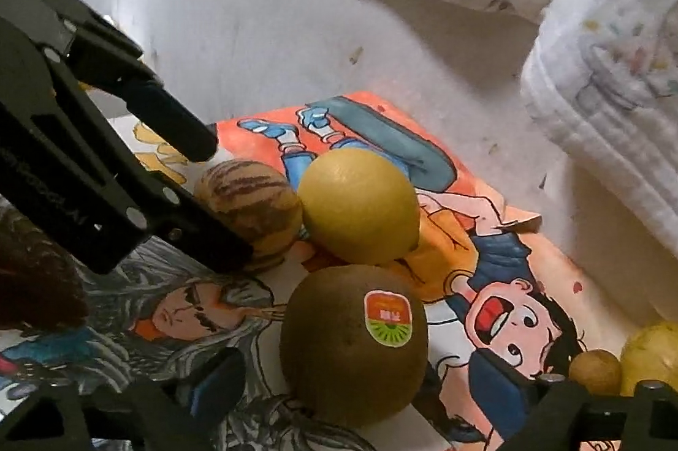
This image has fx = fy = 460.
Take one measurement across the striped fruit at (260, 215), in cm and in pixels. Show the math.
Actual size ≈ 4.9 cm
Edge pixels: (223, 162), (286, 253)
Apparent size = √((286 - 223)² + (253 - 162)²) = 111 px
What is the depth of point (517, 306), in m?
0.247
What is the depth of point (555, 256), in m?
0.278
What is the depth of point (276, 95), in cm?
47.3
